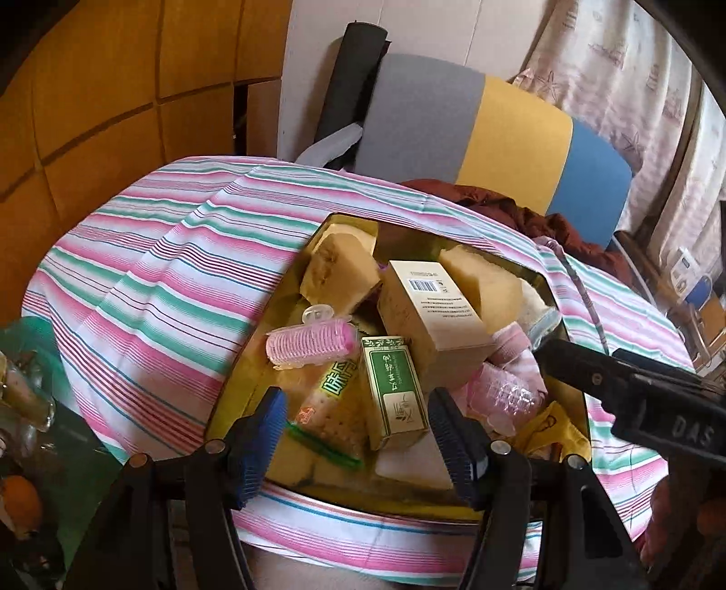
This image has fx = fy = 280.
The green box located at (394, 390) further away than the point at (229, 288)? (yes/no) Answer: no
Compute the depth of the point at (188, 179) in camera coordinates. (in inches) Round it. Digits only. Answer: 17
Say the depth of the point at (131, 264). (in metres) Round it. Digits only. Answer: 0.26
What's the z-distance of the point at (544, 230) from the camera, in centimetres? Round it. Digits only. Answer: 70
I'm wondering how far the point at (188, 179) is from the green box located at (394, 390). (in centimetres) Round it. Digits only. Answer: 54
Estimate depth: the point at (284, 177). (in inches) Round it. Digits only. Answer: 18
